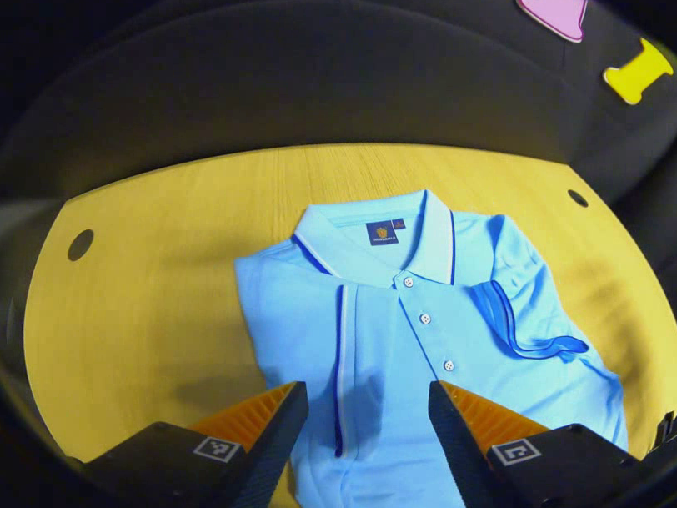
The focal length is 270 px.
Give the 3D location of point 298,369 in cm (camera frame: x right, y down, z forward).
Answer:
(-3.1, 9.1, 17.1)

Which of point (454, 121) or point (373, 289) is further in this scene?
point (454, 121)

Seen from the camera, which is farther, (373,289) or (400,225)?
(400,225)

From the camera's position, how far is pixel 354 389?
16.1cm

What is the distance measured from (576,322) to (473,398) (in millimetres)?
217

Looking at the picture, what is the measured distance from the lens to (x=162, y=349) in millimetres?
178

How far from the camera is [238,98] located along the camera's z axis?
9.21 inches

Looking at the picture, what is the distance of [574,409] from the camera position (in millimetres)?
130

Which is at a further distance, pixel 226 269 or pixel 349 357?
pixel 226 269

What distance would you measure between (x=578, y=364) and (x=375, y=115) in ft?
1.321

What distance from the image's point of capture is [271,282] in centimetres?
21.8

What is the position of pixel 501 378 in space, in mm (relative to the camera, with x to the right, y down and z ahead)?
(130, 115, 164)

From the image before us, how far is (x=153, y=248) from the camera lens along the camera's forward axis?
0.247 m

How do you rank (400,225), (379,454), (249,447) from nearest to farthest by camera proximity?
(249,447)
(379,454)
(400,225)

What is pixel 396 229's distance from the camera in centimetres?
26.2

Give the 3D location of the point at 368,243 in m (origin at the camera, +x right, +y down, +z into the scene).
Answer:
(0.029, -0.012, 0.251)

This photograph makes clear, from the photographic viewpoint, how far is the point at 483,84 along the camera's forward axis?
23.6 centimetres

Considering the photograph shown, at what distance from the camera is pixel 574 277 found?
0.773 feet

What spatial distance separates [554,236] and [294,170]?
368 millimetres

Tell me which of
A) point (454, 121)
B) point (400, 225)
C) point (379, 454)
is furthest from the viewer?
point (454, 121)

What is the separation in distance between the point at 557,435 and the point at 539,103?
461mm

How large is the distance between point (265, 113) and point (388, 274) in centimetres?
25.1

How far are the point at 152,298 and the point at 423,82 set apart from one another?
15.28 inches
